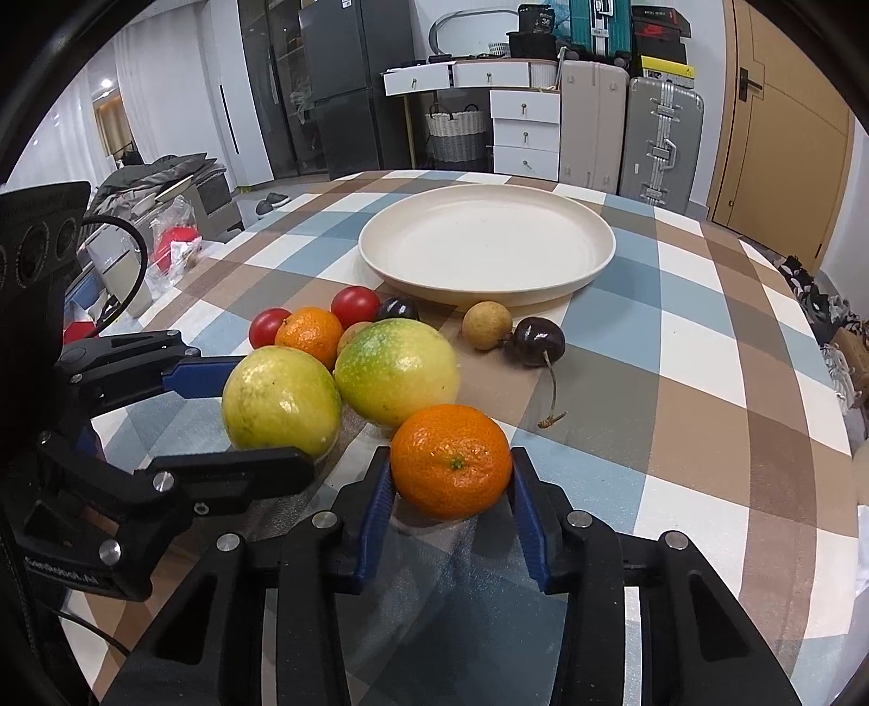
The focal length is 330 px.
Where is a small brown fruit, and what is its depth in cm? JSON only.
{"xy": [487, 322], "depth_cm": 16.6}
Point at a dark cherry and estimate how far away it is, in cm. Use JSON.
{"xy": [396, 307], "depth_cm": 17.4}
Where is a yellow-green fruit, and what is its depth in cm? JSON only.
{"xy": [282, 398], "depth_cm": 9.7}
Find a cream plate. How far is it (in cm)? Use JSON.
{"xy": [463, 246], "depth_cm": 25.9}
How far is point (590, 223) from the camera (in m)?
0.242
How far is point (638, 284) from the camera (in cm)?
21.8
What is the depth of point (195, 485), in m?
0.072
